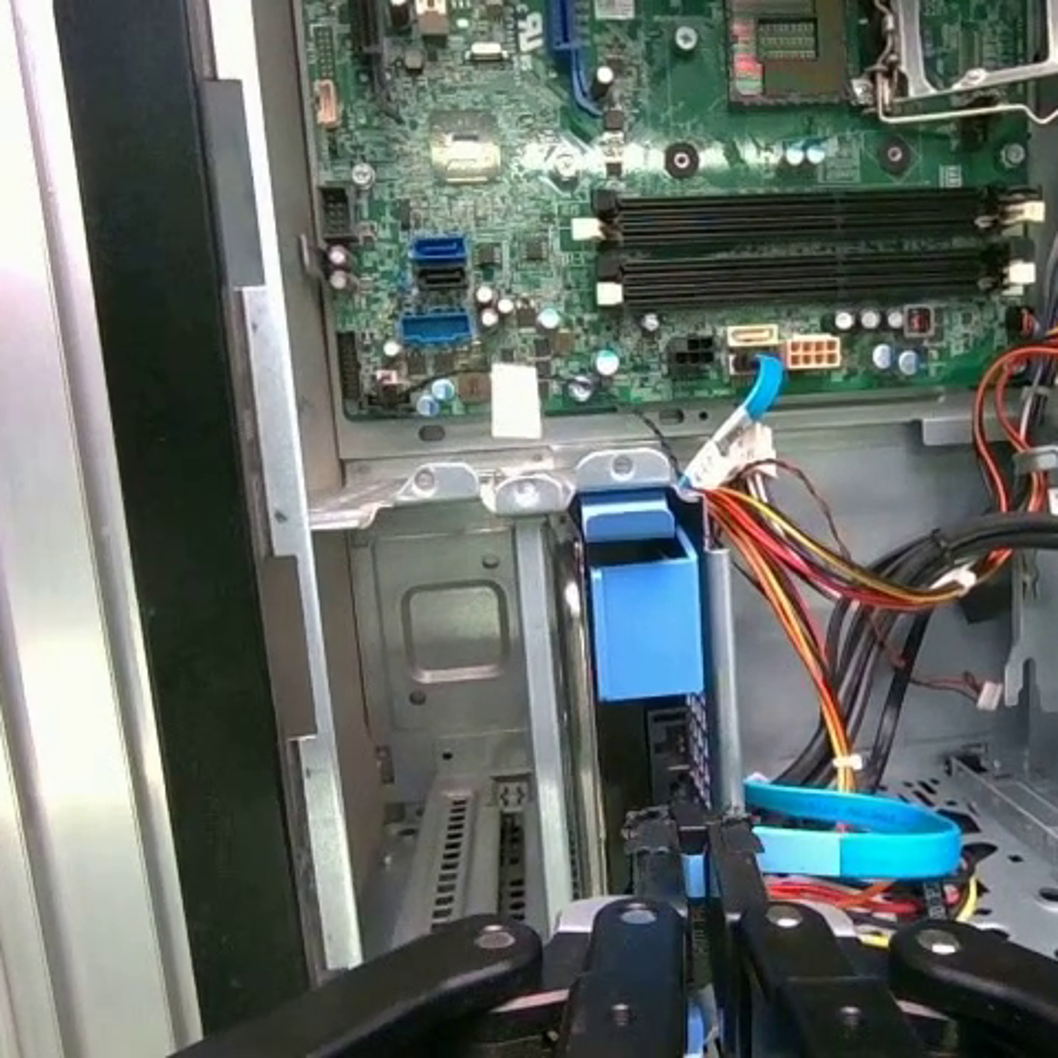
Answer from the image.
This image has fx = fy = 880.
Is the blue bracket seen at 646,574 under 0.9 cm across? Yes or no? Answer: no
Tell me whether the motherboard seen at 620,197 has to head closer to the camera or farther from the camera to reach the blue bracket. Answer: closer
Relative to where the blue bracket is, is the green board seen at 483,153 farther from the lens or closer to it? Answer: farther
Horizontally in the image, is the green board seen at 483,153 on the left or the right of the blue bracket? Answer: left
On screen, is the blue bracket positioned down or up compared with the green board seen at 483,153? Answer: down
In screen terms, is the blue bracket up or down from the motherboard seen at 620,197? Answer: down
